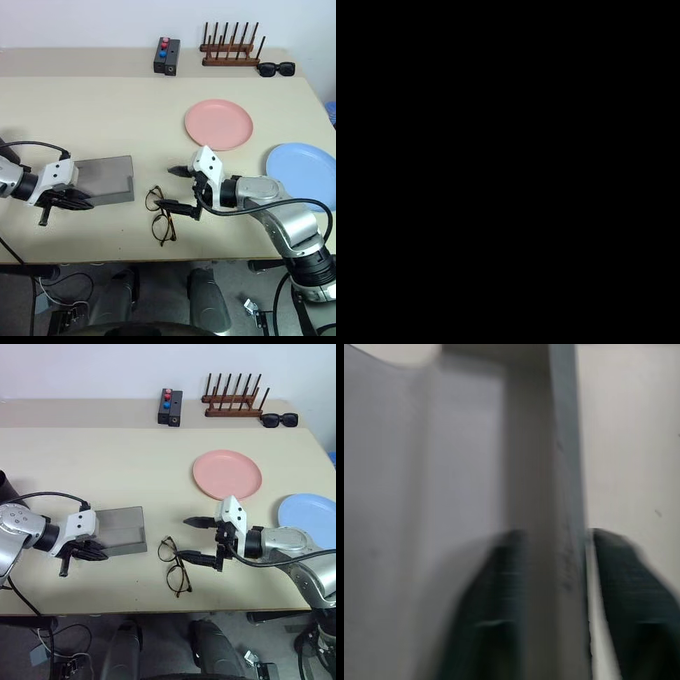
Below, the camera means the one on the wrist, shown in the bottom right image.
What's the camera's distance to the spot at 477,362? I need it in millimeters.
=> Roughly 127 mm.
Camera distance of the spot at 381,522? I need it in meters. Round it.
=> About 0.11 m.
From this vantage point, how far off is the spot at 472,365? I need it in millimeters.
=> It's 126 mm away.
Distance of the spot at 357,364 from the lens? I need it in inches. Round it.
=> Close to 5 in.
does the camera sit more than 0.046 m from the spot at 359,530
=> Yes
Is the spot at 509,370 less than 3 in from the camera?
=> No
